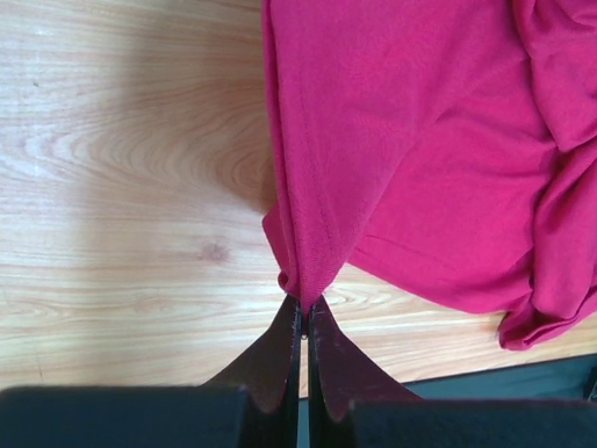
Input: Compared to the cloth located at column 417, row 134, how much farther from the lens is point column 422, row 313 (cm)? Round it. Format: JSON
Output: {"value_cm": 8}
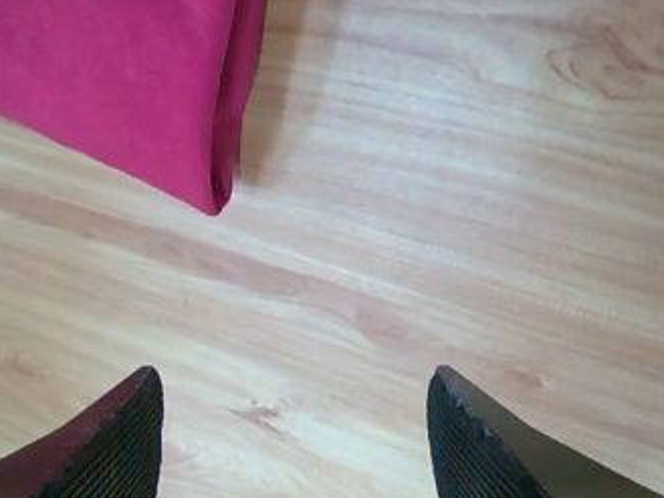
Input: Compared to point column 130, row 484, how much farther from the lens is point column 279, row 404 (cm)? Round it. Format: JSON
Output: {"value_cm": 18}
